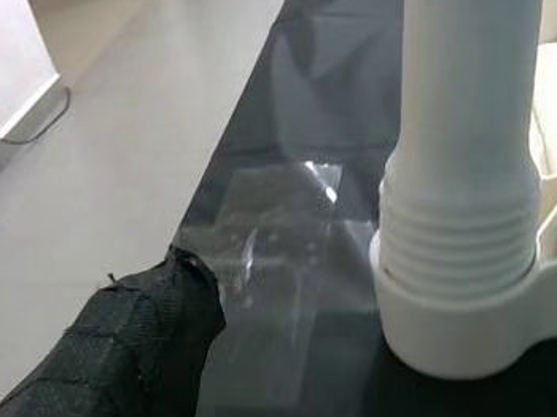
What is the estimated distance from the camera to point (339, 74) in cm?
41.3

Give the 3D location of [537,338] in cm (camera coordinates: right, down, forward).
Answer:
(8.4, 4.2, 20.0)

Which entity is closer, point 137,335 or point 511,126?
point 137,335

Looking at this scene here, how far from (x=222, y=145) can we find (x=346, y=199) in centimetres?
10.1

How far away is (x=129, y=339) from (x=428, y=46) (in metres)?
0.106

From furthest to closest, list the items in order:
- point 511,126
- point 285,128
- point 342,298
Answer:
point 285,128
point 342,298
point 511,126

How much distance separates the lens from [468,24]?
5.66 inches

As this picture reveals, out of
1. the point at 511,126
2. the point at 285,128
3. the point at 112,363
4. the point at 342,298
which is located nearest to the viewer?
the point at 112,363

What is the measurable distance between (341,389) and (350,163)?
0.461ft

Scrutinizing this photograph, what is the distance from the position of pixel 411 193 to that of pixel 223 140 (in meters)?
0.210

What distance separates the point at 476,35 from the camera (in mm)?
145

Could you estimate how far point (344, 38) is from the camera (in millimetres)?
461

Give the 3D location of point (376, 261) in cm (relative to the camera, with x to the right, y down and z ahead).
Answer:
(3.1, 1.7, 20.2)

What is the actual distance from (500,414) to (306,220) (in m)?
0.127

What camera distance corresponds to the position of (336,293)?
0.243m

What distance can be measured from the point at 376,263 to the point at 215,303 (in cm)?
10.6

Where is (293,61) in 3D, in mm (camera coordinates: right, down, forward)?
(11, -102, 451)

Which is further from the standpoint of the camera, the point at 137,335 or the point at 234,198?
the point at 234,198

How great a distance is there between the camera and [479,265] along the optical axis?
174 millimetres

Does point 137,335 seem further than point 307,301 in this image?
No

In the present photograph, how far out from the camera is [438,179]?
16.7 cm

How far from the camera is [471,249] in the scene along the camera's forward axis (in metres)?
0.172

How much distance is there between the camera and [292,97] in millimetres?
401
